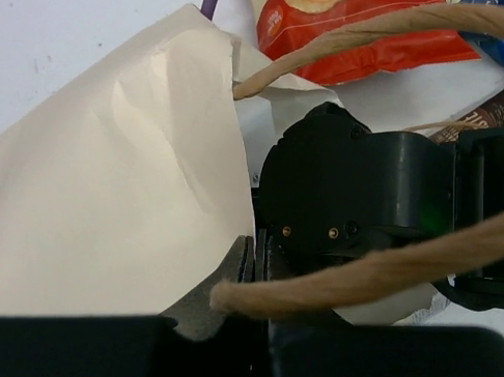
1. distance camera the point at (373, 88)
I need it in centimeters.
It's roughly 41.1 cm from the lens.
2. How far back from the lens is the point at (200, 4)? I need it in centimeters.
Maybe 43.7 cm.
3. Find the depth of the point at (292, 31). I need it in centimeters.
Roughly 34.1 cm.
4. The point at (64, 41) — depth? I need it in centimeters.
That's 44.2 cm.
5. what depth is the point at (482, 180) at
I need it in centimeters.
17.9 cm or so.
6. How far into the scene is the point at (486, 216), counting from the camera? I need it in centimeters.
Depth: 17.5 cm.
7. how far apart the point at (200, 4) and the point at (373, 88)
I need it in centimeters.
Somewhere around 20.4 cm.
